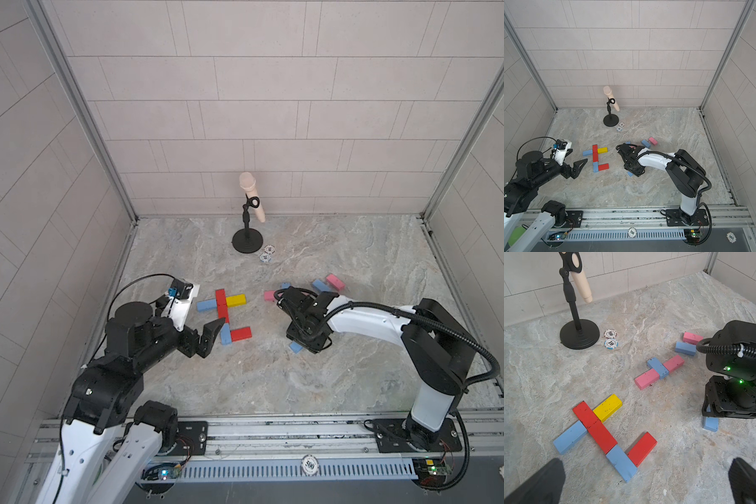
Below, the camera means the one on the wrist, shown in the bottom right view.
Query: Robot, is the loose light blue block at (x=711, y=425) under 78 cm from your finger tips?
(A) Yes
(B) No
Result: A
